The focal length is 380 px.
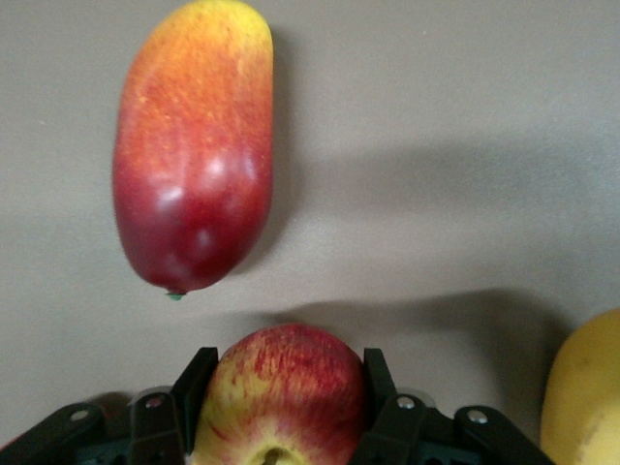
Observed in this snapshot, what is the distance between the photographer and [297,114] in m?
0.18

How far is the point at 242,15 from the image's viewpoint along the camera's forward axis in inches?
5.64

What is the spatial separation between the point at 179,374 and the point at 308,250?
0.327 feet

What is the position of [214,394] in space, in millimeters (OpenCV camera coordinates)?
(-36, 57, 135)

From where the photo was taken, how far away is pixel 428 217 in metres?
0.18

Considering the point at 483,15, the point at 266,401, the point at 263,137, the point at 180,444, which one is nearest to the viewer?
the point at 180,444

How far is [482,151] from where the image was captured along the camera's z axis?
0.574ft

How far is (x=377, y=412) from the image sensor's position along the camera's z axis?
125mm

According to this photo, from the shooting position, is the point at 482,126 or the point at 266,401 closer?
the point at 266,401

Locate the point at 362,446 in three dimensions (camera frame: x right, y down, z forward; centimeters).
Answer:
(1.2, 4.9, 8.7)

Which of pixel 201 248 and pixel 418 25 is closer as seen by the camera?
pixel 201 248

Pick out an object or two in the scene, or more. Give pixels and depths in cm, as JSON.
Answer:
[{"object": "apple", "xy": [281, 402], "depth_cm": 12.8}]

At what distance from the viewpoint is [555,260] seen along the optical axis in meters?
0.17

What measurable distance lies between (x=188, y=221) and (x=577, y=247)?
0.569 ft

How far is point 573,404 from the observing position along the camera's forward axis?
150mm

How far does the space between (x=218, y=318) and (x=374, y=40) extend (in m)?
0.16

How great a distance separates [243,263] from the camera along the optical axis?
19.4 centimetres

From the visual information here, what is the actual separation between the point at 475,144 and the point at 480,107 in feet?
0.06
